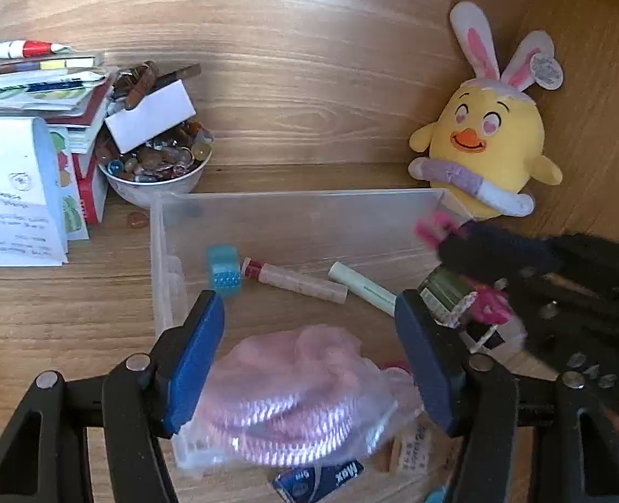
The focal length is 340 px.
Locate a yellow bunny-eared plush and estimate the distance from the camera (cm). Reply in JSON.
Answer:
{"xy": [486, 137], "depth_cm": 32.7}

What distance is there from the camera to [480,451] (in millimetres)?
51

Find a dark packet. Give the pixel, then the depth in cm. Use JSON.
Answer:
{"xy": [445, 290], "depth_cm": 25.4}

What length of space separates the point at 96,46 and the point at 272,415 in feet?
1.07

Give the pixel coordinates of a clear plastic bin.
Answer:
(295, 214)

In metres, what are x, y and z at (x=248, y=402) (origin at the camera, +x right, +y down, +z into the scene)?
(-0.020, 0.051, 0.103)

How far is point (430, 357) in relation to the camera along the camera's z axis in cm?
8.4

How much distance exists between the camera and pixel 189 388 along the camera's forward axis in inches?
3.21

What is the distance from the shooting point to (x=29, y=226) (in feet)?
0.60

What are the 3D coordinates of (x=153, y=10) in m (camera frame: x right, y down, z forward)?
(-0.143, -0.212, 0.221)

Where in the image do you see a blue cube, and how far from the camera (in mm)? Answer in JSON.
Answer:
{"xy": [224, 276], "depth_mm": 219}

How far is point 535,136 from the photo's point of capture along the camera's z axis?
31.3cm

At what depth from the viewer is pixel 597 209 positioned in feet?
1.00

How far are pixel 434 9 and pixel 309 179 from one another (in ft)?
0.87

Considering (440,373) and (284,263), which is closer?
(440,373)

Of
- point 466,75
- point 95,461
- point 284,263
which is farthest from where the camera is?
point 466,75

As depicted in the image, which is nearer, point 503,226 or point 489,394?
point 489,394

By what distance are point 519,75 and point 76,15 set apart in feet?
1.64

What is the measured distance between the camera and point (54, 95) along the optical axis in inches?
6.05

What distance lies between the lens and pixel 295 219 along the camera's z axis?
0.818ft

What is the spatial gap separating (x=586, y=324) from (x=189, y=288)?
246 mm
